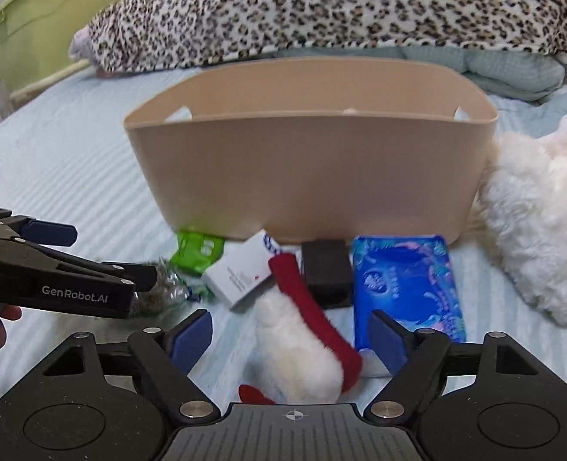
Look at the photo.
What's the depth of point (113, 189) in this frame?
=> 366 mm
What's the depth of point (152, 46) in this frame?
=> 751 mm
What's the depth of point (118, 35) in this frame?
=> 758 mm
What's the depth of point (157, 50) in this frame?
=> 754 mm
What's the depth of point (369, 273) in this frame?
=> 201 mm
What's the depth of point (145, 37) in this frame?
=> 743 mm
